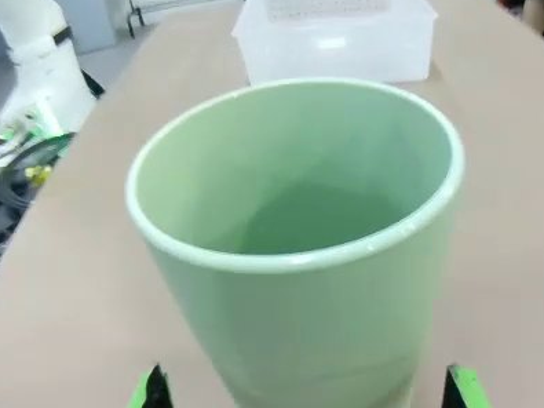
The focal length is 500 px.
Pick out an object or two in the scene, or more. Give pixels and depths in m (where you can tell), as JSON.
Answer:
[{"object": "cup", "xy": [300, 295], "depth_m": 0.098}, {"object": "basket", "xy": [335, 18]}]

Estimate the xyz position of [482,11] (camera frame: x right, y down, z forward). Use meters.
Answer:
(0.324, -0.305, 0.695)

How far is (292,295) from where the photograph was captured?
98 mm

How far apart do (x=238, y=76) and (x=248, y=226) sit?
443mm

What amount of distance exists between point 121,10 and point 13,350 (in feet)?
12.916

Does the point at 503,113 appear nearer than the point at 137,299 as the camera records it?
No

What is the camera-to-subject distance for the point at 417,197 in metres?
0.151

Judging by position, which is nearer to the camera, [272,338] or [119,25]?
[272,338]

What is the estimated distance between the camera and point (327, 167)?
0.567 feet

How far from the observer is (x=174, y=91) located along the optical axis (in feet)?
1.921

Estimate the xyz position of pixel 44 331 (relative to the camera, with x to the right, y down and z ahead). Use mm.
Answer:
(-152, 83, 303)

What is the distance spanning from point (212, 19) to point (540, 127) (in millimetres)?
596

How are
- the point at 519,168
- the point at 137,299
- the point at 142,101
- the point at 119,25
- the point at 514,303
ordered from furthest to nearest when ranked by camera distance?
1. the point at 119,25
2. the point at 142,101
3. the point at 519,168
4. the point at 137,299
5. the point at 514,303

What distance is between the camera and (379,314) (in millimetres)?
107

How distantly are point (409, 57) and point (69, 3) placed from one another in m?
3.677

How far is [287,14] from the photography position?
2.395ft

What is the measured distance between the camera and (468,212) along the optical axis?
33.4 centimetres

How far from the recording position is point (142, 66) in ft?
2.240
